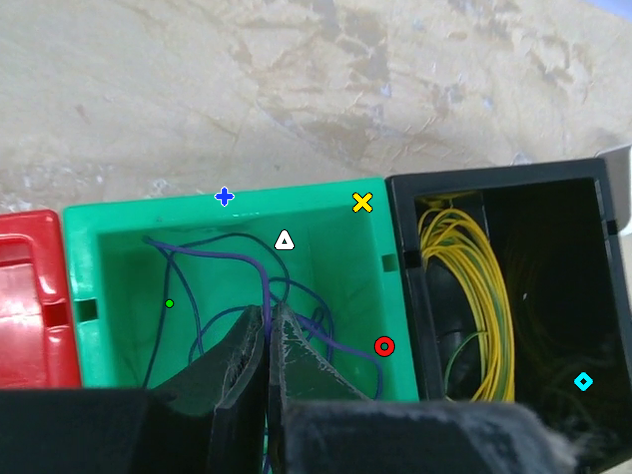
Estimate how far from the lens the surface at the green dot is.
Roughly 21.5 centimeters

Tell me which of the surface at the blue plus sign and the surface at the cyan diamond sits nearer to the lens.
The surface at the blue plus sign

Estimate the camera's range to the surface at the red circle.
Roughly 17.2 centimeters

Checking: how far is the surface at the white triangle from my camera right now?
Roughly 23.7 centimeters

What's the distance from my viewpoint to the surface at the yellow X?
Roughly 17.2 centimeters

